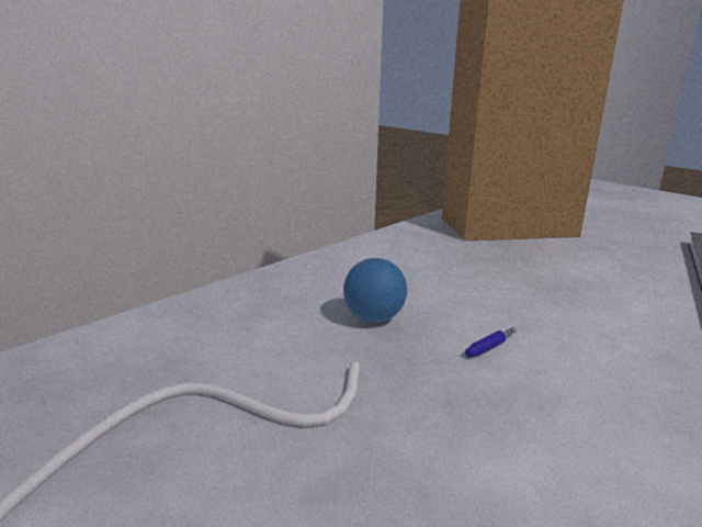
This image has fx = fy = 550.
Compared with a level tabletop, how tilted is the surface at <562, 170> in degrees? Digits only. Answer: 90
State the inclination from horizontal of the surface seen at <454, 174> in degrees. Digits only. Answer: 90
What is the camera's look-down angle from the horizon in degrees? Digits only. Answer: 22
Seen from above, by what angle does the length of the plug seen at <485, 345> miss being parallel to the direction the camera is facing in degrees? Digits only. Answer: 49
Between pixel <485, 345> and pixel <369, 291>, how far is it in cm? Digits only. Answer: 7
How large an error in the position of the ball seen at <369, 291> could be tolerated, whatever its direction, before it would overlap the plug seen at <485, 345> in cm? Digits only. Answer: 5
